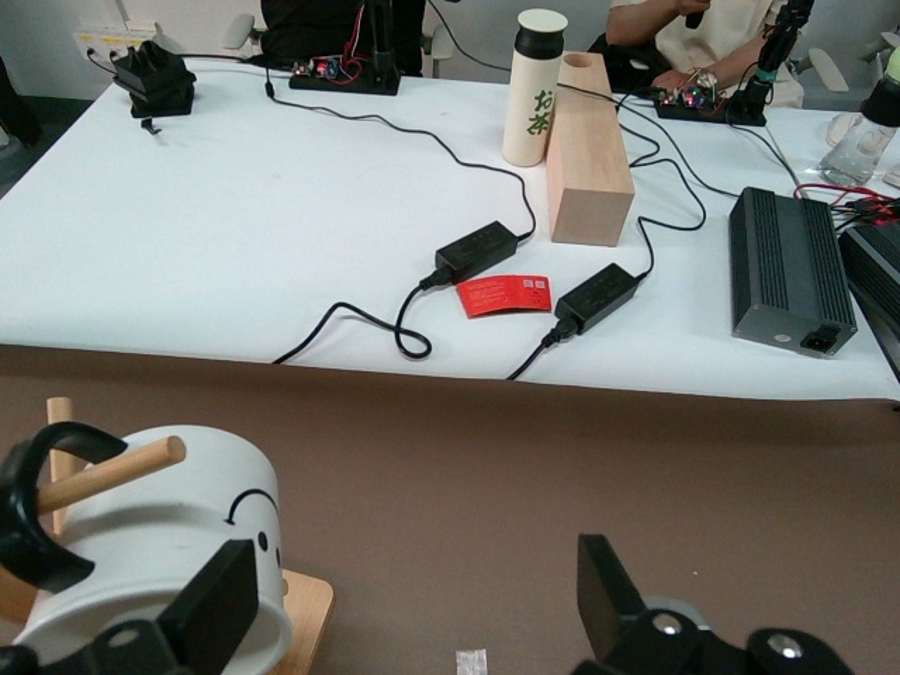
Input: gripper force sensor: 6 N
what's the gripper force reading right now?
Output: 6 N
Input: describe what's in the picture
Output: A white mug hangs on a wooden rack by a brown surface in front of the gripper, with a white table behind holding power adapters, cables, a bottle and a wooden block, and people sitting at the far side.
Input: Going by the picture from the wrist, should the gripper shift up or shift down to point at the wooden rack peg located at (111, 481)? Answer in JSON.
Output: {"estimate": "up"}
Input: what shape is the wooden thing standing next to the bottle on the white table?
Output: a long rectangular block
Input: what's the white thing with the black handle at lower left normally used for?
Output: It's a mug, normally used for drinking hot drinks like coffee or tea.
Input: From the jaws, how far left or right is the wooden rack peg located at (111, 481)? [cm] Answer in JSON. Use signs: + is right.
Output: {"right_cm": -10}
